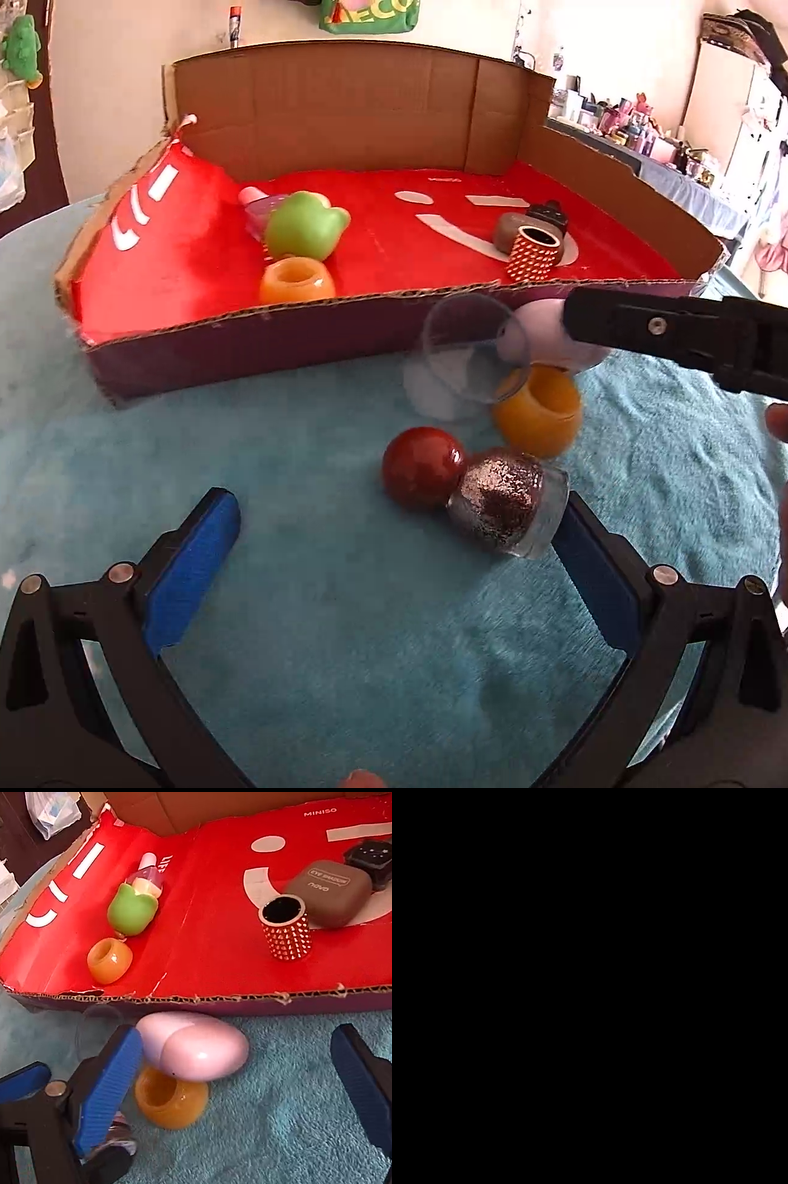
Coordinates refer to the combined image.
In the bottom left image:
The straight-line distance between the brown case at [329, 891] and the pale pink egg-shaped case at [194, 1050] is 0.116 m.
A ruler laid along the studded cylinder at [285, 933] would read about 0.036 m.
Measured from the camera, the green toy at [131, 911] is 0.221 m away.
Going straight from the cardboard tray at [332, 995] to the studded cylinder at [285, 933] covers 0.056 m.
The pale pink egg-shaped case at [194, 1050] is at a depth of 0.113 m.
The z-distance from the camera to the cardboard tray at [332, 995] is 0.103 m.
